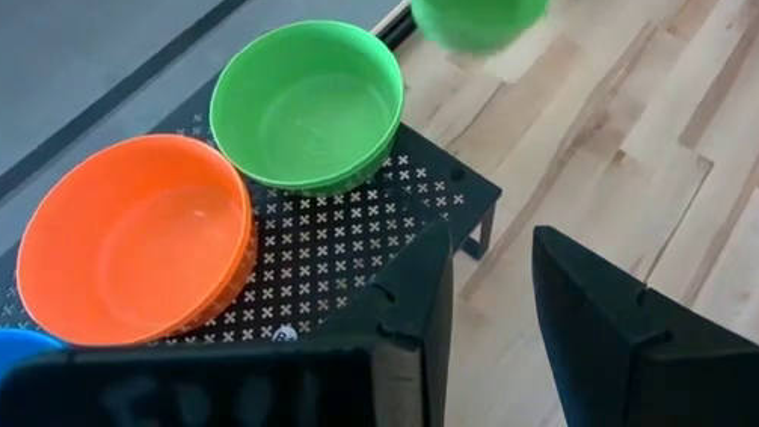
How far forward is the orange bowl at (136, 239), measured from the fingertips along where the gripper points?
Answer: Moving straight along its axis, the tool tip reaches the level of the orange bowl at (136, 239) after 17.0 centimeters.
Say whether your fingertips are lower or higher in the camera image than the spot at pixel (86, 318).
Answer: In the camera image, the fingertips appear higher than the spot at pixel (86, 318).
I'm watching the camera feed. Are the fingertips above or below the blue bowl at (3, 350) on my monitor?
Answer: The fingertips appear above the blue bowl at (3, 350) in the frame.
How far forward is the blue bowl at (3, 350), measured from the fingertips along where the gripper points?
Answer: Moving straight along its axis, the tool tip reaches the level of the blue bowl at (3, 350) after 9.4 centimeters.
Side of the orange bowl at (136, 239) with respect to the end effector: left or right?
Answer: To bring the tool in line with the orange bowl at (136, 239), nudge it left.
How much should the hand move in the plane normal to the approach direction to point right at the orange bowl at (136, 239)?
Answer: Aligning the claw with the orange bowl at (136, 239) in the tool frame takes 20.8 centimeters to the left and 9.4 centimeters down.
